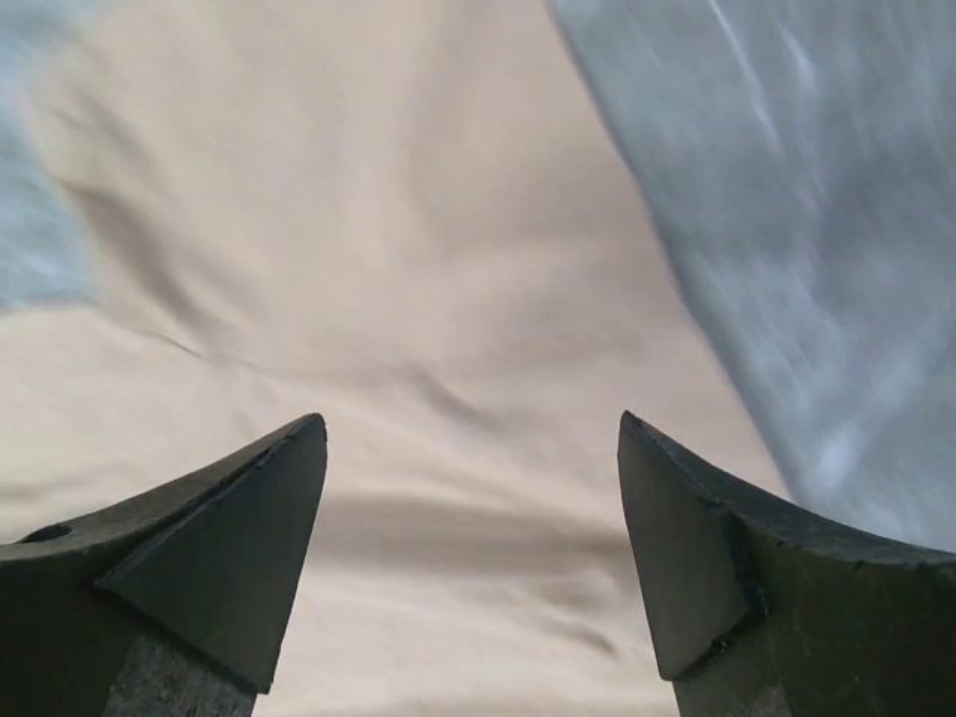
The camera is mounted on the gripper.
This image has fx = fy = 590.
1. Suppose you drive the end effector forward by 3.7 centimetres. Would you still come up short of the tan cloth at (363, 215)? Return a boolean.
True
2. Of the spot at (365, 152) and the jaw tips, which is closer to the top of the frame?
The spot at (365, 152)
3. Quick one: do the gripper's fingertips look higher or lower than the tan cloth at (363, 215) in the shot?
Lower
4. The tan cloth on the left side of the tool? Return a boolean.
True
